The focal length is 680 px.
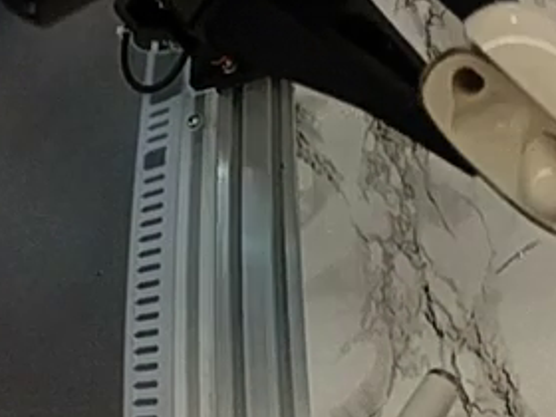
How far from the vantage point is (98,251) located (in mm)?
473

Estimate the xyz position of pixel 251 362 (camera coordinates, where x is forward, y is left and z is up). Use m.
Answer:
(0.388, 0.016, -0.088)

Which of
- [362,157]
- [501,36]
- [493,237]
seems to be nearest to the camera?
[501,36]

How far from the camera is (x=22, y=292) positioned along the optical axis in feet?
1.615

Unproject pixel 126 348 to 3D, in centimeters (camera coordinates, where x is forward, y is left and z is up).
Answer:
(43.0, 9.9, -9.0)

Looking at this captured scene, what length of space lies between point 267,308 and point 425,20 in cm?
20.9

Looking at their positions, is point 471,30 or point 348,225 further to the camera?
point 348,225

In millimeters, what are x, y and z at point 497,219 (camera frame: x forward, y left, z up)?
(354, -117, -7)

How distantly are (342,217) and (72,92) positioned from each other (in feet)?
0.934

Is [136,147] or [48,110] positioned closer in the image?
[136,147]

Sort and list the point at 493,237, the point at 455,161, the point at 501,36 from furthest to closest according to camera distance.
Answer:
the point at 493,237 > the point at 455,161 > the point at 501,36

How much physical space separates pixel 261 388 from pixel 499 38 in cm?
29.0

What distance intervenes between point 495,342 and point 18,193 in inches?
15.40

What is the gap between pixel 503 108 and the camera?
0.144 m

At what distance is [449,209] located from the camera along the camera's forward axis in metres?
0.368

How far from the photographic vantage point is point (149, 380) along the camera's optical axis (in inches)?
16.28

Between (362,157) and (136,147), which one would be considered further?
(136,147)

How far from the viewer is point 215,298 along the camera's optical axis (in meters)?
0.415

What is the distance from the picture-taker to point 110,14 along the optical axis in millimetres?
580

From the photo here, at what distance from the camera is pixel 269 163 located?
43.8cm

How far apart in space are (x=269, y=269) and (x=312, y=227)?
0.036 metres

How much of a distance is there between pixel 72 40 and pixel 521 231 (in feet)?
1.412

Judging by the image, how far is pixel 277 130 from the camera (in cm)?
44.5
